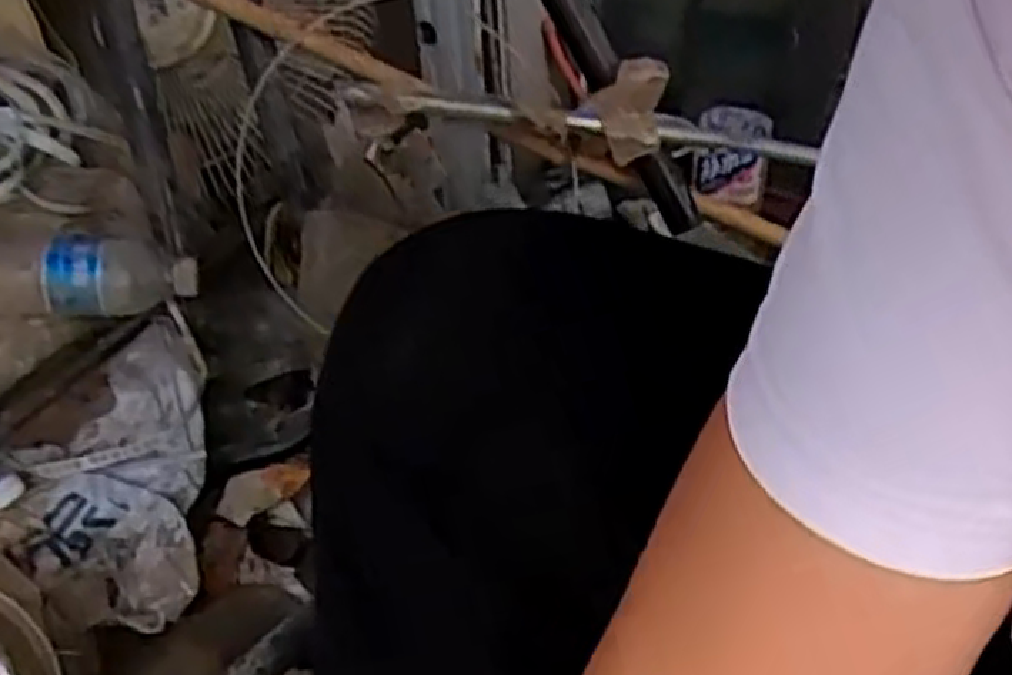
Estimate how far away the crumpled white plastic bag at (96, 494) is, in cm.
90.3
